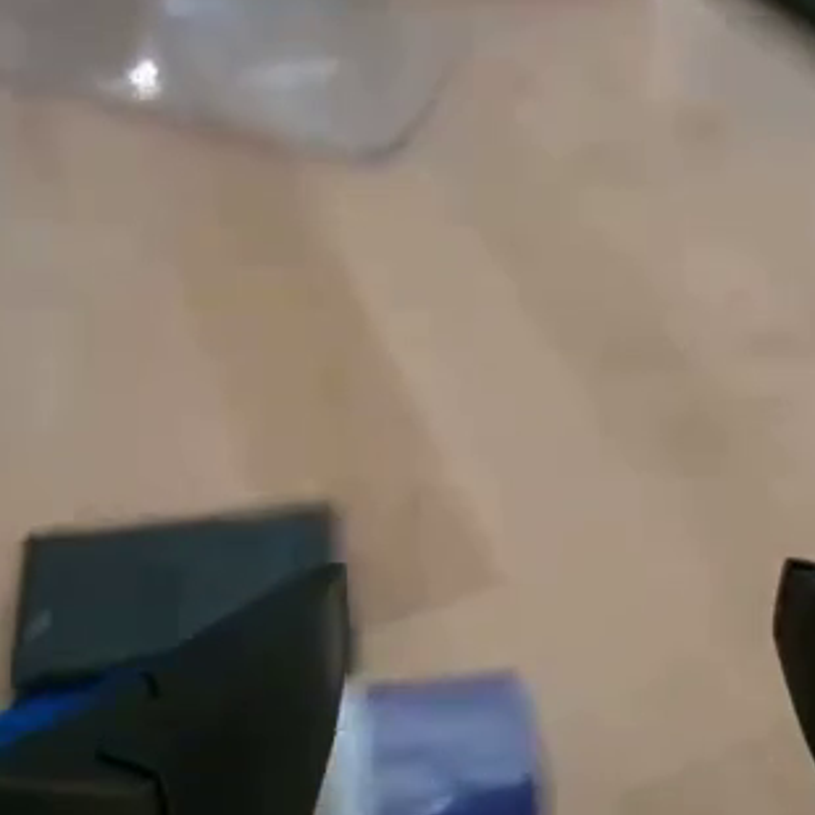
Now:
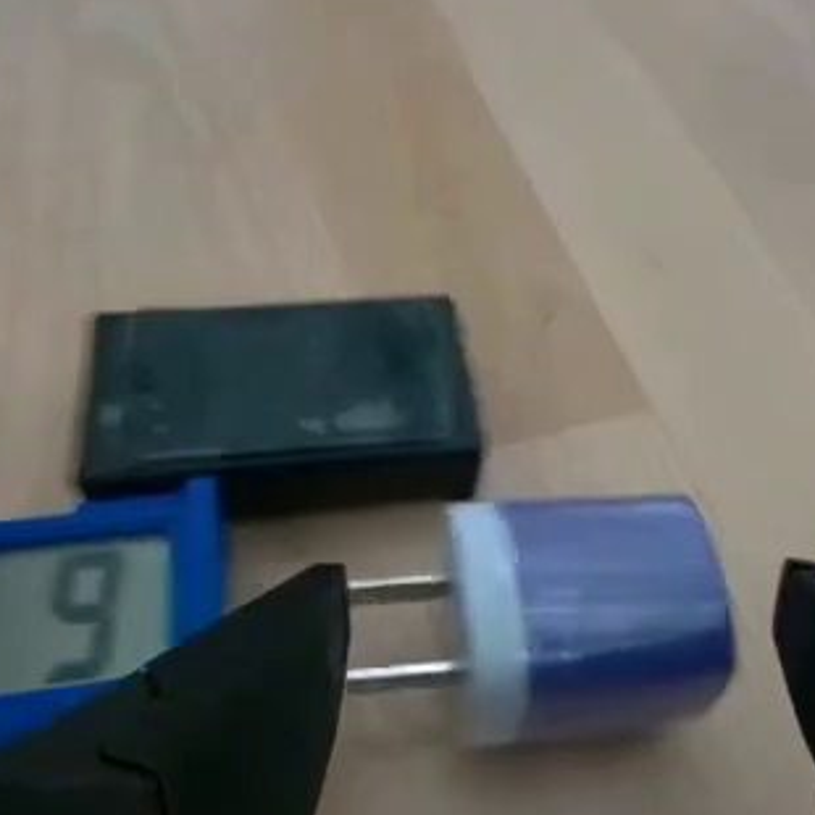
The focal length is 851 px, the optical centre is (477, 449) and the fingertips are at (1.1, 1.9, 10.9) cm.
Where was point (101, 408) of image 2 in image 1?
[31, 622]
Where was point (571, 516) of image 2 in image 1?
[421, 697]
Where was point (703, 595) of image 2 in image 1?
[517, 761]
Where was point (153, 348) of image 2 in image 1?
[77, 565]
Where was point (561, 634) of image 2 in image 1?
[409, 797]
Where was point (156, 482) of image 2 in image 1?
[79, 683]
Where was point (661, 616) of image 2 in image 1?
[485, 778]
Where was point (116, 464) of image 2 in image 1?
[45, 666]
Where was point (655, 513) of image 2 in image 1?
[485, 692]
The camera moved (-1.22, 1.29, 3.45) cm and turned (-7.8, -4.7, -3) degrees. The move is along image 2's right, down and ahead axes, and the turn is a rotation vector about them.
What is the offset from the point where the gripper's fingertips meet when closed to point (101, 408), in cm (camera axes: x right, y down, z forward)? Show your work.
Same point in image 1: (31, 622)
Lens distortion: small
Corrected for the turn = (31, 622) rotated by (7.8, 4.7, 3) degrees = (118, 479)
Shift in y = 479 − 408 = 71 px
Pixels from centre = 479 − 449 = 30 px
Depth = (focal length × move down − pixels from centre × move ahead) ÷ shift = (851 × 1.29 − 30 × 3.45) ÷ 71 = (1097.79 − 103.5) ÷ 71 = 994.29 ÷ 71 = 14.0 cm
Right of the camera = (x − centre x) × depth ÷ focal length = (101 − 477) × 14.0 ÷ 851 = -6.2 cm
Down from the camera = (y − centre y) × depth ÷ focal length = (408 − 449) × 14.0 ÷ 851 = -0.7 cm
From the fingertips = (right, down, depth) − fingertips = (-6.2, -0.7, 14.0) − (1.1, 1.9, 10.9) = (-7.3, -2.6, 3.1) cm
If I closed now, would that point be between the fingertips? no
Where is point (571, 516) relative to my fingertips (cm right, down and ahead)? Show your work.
Same point in image 1: (421, 697)
Lens distortion: small
Corrected for the turn = (421, 697) rotated by (7.8, 4.7, 3) degrees = (482, 574)
Shift in x = 482 − 571 = -89 px
Pixels from centre = 482 − 477 = 5 px
Depth = (focal length × move right − pixels from centre × move ahead) ÷ shift = (851 × (-1.22) − 5 × 3.45) ÷ (-89) = (-1038.22 − 17.25) ÷ (-89) = -1055.47 ÷ (-89) = 11.9 cm
Right of the camera = (x − centre x) × depth ÷ focal length = (571 − 477) × 11.9 ÷ 851 = 1.3 cm
Down from the camera = (y − centre y) × depth ÷ focal length = (516 − 449) × 11.9 ÷ 851 = 0.9 cm
From the fingertips = (right, down, depth) − fingertips = (1.3, 0.9, 11.9) − (1.1, 1.9, 10.9) = (0.2, -1.0, 1.0) cm
If I closed now, would that point be between the fingertips? maybe
